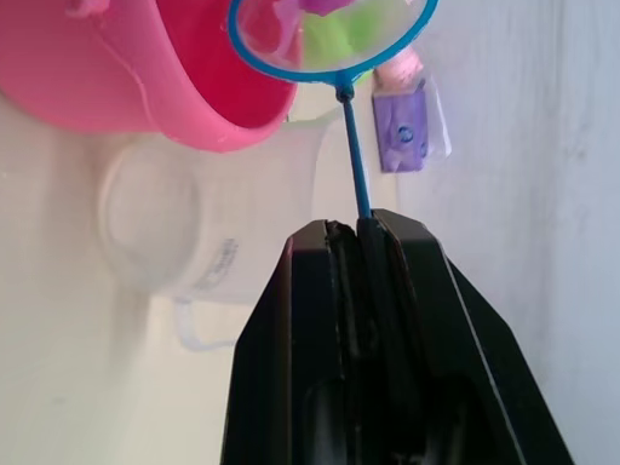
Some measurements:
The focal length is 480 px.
Query: Estimate how far the surface at (x=135, y=155) lies from the surface at (x=188, y=104) in the physical scene.
Result: ~114 mm
Query: What's the depth of the surface at (x=509, y=105) in this frame?
Result: ~740 mm
Query: Between the surface at (x=64, y=205) and the surface at (x=583, y=191), what's the distance?
Result: ~774 mm
